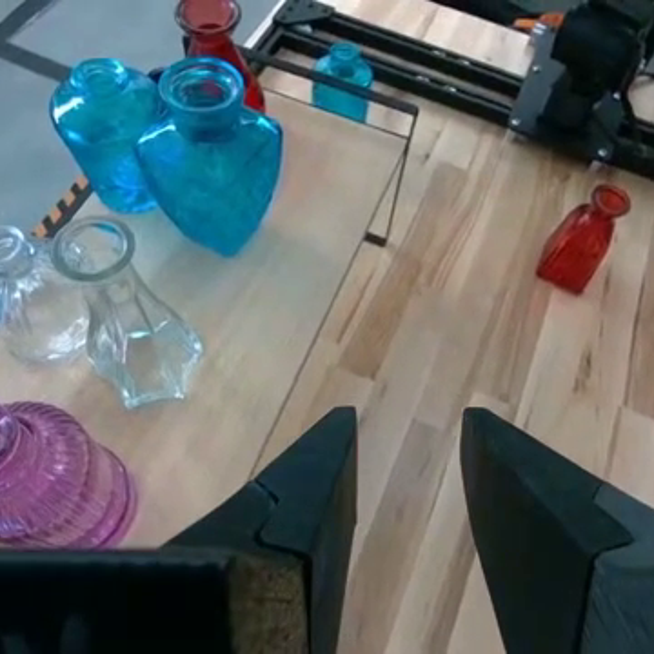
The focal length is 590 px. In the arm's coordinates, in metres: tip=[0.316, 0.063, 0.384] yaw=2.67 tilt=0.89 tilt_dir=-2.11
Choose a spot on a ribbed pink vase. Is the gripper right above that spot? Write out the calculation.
Ribbed pink vase: pixel (39, 487)
Going straight down, the gripper lands at: (337, 619)
Gap right in the image ≈ -0.134 m
Gap up in the image ≈ 0.029 m
Image right, in the arm's axes = (cos(yaw), sin(yaw)) = (cos(2.67), sin(2.67)) = (-0.891, 0.454)
Image up, in the arm's axes = (-sin(yaw), cos(yaw)) = (-0.454, -0.891)
Move = gap right · image right + gap up · image up = -0.134 · (-0.891, 0.454) + 0.029 · (-0.454, -0.891) = (0.106, -0.087) m
Goal = tip + move = (0.316, 0.063) + (0.106, -0.087) = (0.422, -0.024) m
Length of the move = √(0.106² + (-0.087)²) = 0.137 m
Lined up (within 0.02 m)? 0.137 ≥ 0.02, so no
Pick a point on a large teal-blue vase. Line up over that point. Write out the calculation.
Large teal-blue vase: pixel (211, 148)
Going straight down, the gripper lands at: (337, 619)
Gap right in the image ≈ -0.086 m
Gap up in the image ≈ 0.227 m
Image right, in the arm's axes = (cos(yaw), sin(yaw)) = (cos(2.67), sin(2.67)) = (-0.891, 0.454)
Image up, in the arm's axes = (-sin(yaw), cos(yaw)) = (-0.454, -0.891)
Move = gap right · image right + gap up · image up = -0.086 · (-0.891, 0.454) + 0.227 · (-0.454, -0.891) = (-0.026, -0.241) m
Goal = tip + move = (0.316, 0.063) + (-0.026, -0.241) = (0.290, -0.178) m
Length of the move = √((-0.026)² + (-0.241)²) = 0.242 m
Already lined up (within 0.02 m)? 0.242 ≥ 0.02, so no
